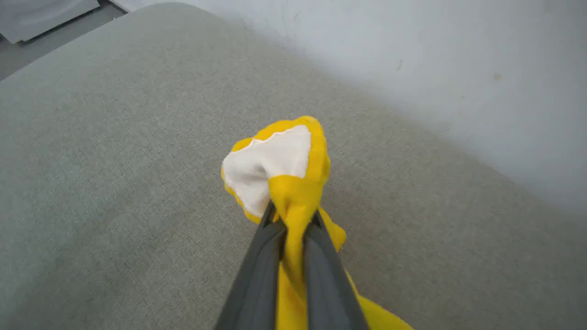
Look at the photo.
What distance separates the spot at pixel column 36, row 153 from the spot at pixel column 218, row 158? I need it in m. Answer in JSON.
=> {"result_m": 0.219}
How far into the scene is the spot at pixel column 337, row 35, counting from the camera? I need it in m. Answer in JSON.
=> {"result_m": 0.403}
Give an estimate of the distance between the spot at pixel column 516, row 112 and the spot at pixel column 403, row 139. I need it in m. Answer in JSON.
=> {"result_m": 0.164}
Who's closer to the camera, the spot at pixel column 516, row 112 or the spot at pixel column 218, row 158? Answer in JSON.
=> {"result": "spot at pixel column 218, row 158"}
